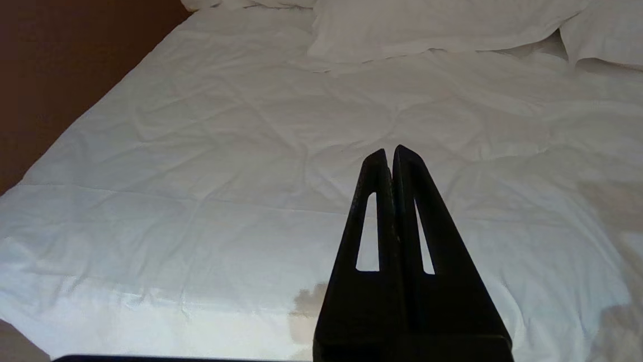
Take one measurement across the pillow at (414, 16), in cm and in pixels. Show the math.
Actual size ≈ 60.8 cm
Edges: (317, 16), (572, 16)
Size in the image = 572 − 317 = 255 px
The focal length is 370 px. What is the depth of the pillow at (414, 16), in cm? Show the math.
Distance = focal length × actual size / size in the image = 370 × 60.8 / 255 = 88.2 cm
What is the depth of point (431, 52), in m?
0.899
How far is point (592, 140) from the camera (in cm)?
65.2
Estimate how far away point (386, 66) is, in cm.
86.4
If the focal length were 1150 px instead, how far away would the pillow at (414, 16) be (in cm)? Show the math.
Distance = focal length × actual size / size in the image = 1150 × 60.8 / 255 = 274.2 cm
